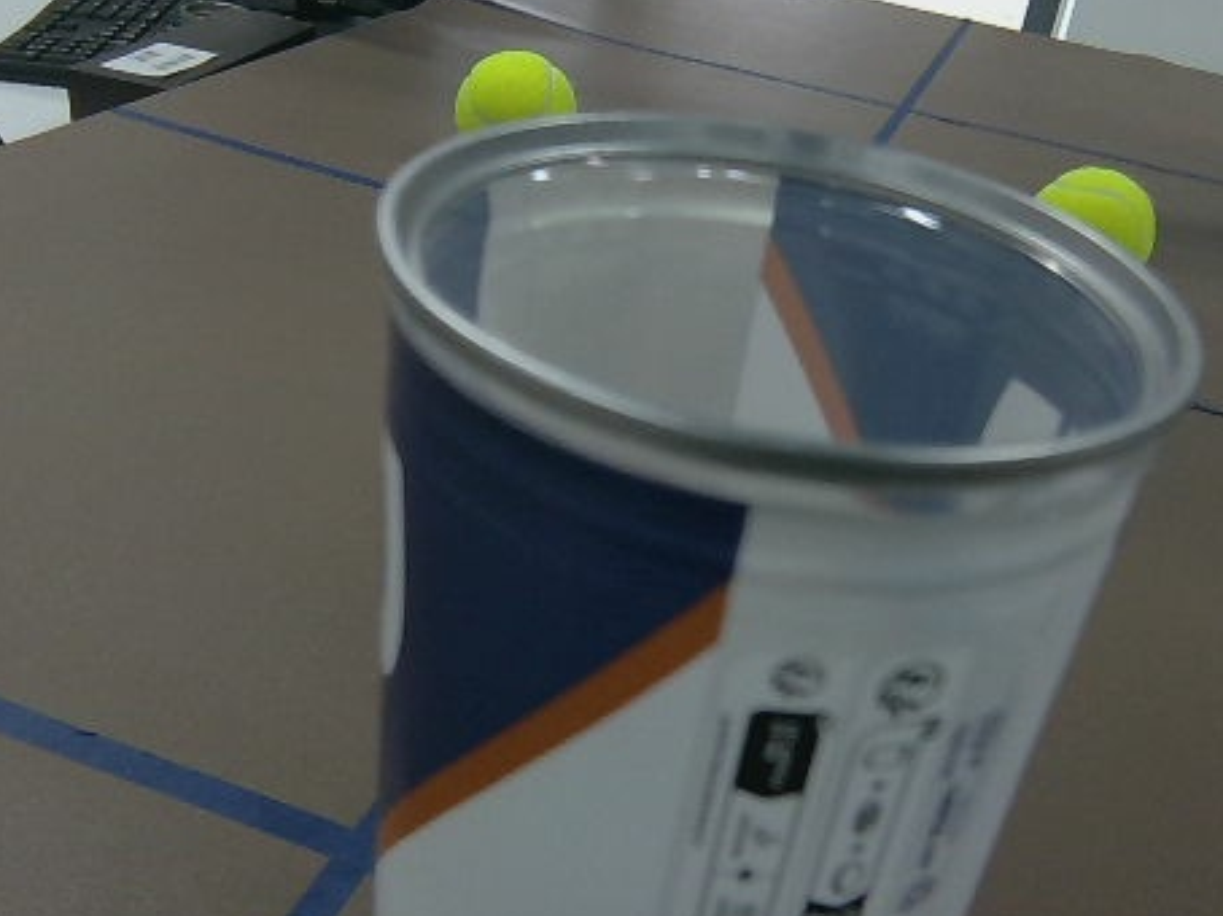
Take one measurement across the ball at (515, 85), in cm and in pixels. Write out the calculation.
True size: about 6.4 cm
Edge pixels: (456, 96), (568, 76)
Apparent size = sqrt((568 - 456)^2 + (96 - 76)^2) = 114 px
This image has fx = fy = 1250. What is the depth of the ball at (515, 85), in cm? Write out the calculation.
Distance from the camera = focal length * true size / apparent size = 1250 * 6.4 / 114 = 70.2 cm
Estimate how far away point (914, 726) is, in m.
0.107
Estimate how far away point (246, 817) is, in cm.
31.7
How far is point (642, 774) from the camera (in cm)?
11.0
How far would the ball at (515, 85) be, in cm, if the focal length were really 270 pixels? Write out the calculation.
Distance from the camera = focal length * true size / apparent size = 270 * 6.4 / 114 = 15.2 cm
